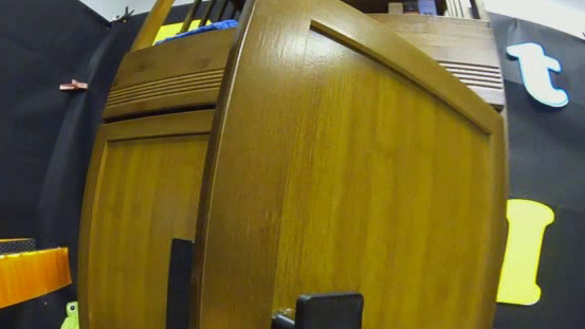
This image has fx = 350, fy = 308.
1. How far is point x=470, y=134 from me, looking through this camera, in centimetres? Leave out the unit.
26.0
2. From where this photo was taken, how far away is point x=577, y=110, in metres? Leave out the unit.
0.771
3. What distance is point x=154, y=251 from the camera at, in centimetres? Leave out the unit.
39.2
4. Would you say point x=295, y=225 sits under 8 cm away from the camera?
nope
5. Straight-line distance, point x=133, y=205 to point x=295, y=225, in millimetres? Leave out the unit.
347
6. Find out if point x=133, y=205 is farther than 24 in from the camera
nope
